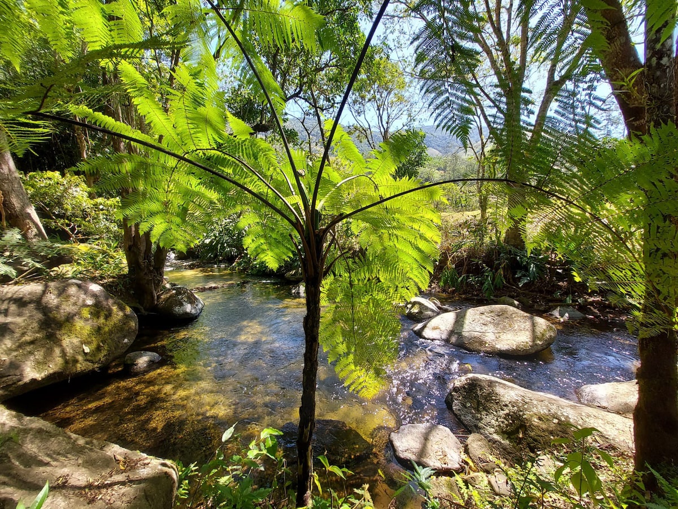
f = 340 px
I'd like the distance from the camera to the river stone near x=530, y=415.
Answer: 2.47 metres
